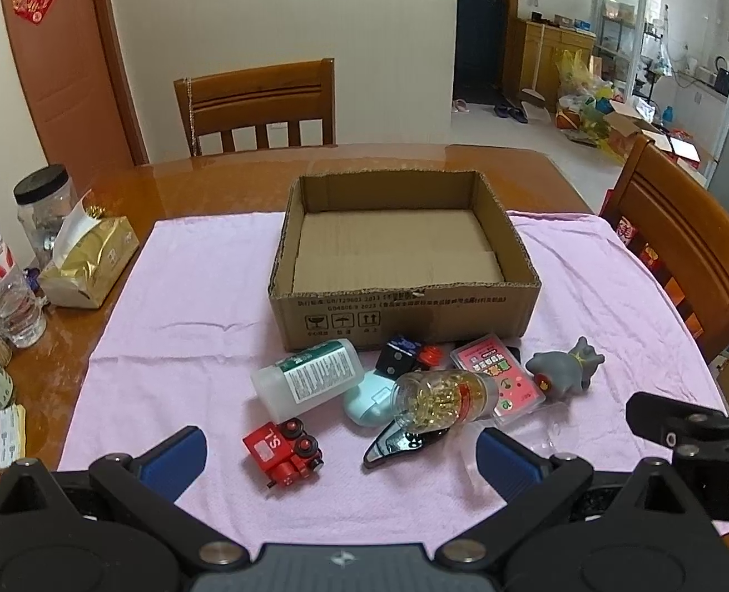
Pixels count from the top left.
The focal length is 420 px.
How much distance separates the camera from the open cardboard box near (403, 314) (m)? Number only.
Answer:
0.378
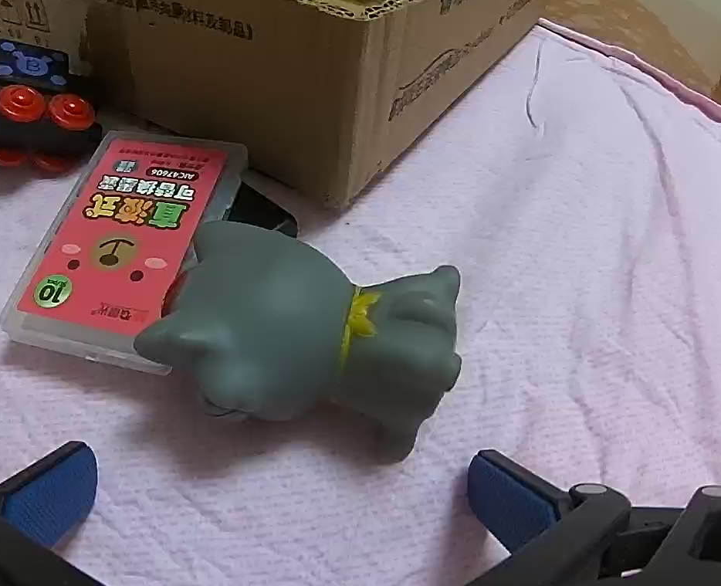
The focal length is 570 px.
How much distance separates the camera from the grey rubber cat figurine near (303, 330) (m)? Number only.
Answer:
0.131
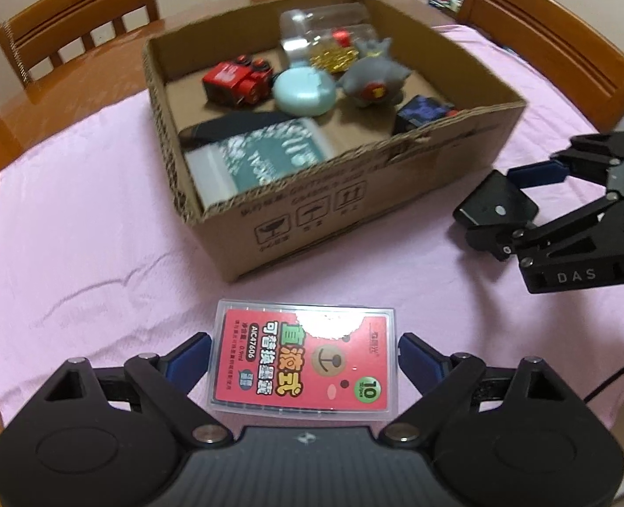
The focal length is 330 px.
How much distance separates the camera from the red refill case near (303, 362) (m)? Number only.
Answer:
0.139
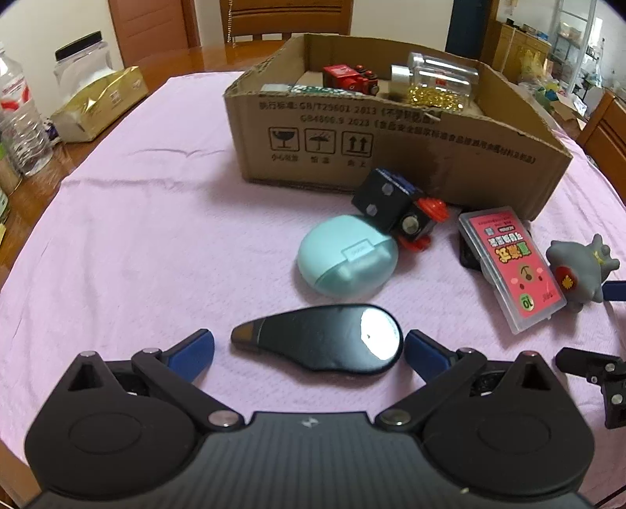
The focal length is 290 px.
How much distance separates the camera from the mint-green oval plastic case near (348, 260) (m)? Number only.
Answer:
0.153
